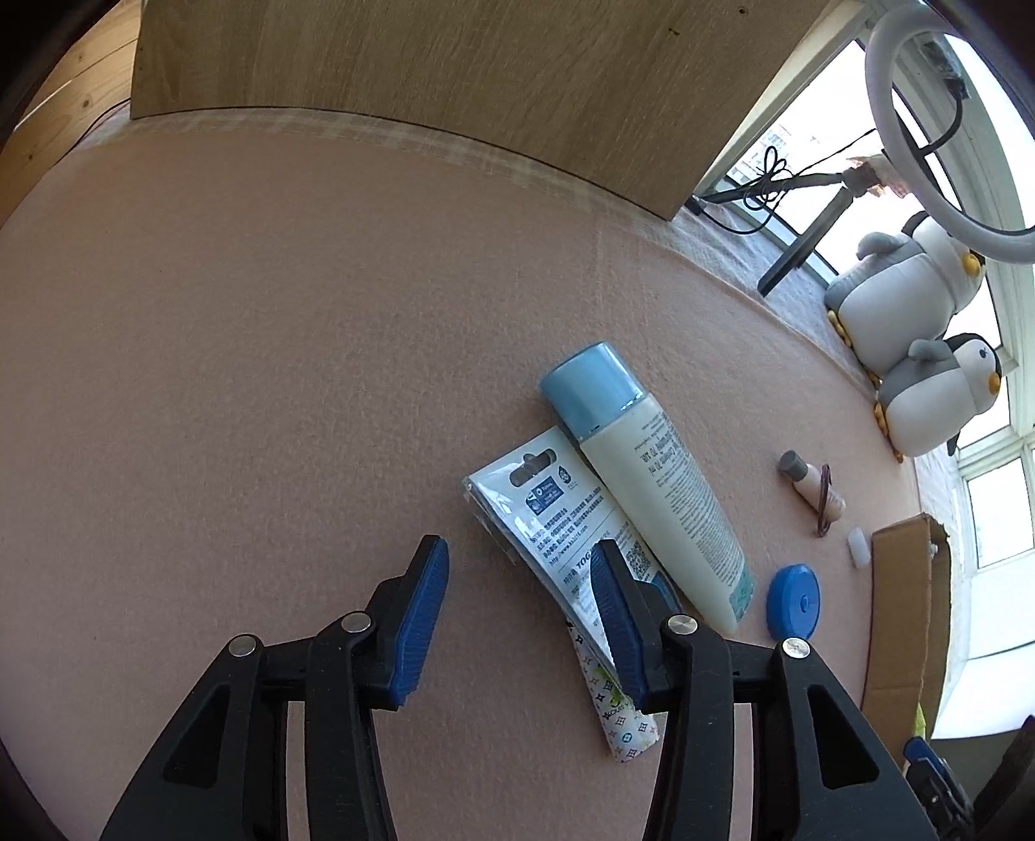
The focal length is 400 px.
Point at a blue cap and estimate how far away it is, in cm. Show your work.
Position in the image: (590, 387)
Edges: (569, 358), (614, 419)
Size in pixels = sqrt((614 - 569)^2 + (419 - 358)^2) = 76 px
Actual size: about 2.9 cm
Distance = focal length * actual size / size in pixels = 400 * 2.9 / 76 = 15.3 cm
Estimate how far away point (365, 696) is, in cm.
6.4
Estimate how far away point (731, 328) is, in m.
0.258
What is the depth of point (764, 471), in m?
0.217
